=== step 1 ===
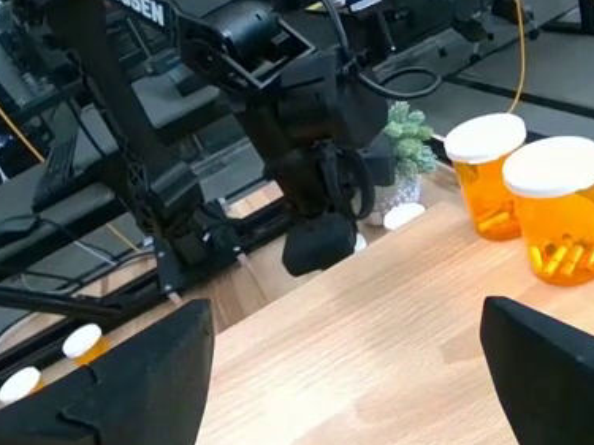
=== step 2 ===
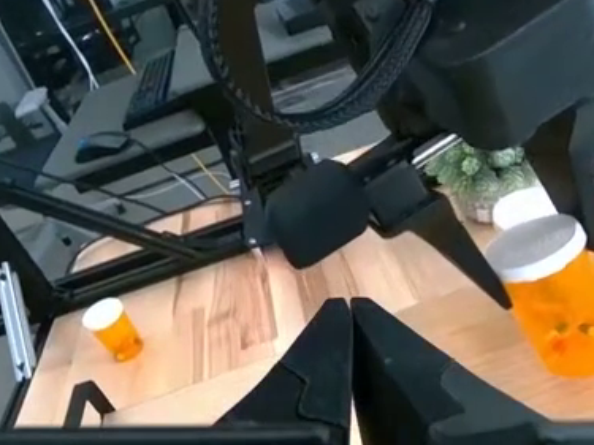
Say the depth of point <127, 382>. Roughly 22.6 in from the viewpoint.
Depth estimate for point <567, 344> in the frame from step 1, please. About 3.1 in.
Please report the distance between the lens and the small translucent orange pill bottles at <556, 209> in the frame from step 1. About 9.5 in.
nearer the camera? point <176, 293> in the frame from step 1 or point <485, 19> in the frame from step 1 Point <176, 293> in the frame from step 1 is nearer.
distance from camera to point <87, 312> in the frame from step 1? The depth is 27.6 in.
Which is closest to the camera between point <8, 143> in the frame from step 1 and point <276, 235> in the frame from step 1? Point <276, 235> in the frame from step 1 is closer to the camera.
